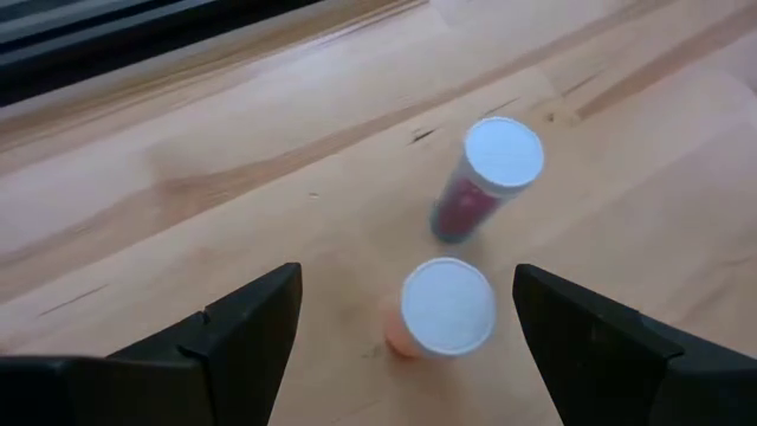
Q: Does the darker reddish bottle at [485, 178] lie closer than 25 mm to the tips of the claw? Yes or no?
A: No
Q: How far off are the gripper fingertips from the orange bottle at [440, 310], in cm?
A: About 1.1 cm from the orange bottle at [440, 310].
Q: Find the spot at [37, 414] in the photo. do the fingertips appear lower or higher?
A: The fingertips are higher in the photo.
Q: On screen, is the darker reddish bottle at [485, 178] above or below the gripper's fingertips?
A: In the picture, the darker reddish bottle at [485, 178] is above the gripper's fingertips.
